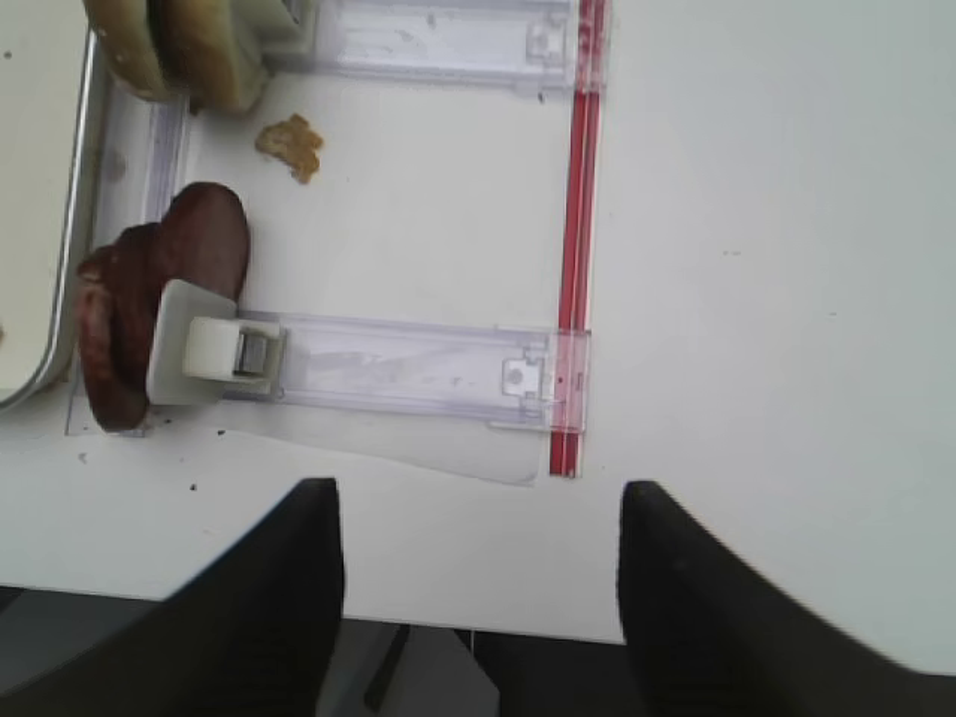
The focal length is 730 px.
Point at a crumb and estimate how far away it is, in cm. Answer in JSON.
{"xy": [290, 141], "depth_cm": 28.7}
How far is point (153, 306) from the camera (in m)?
0.228
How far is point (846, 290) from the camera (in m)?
0.275
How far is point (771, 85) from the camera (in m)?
0.283
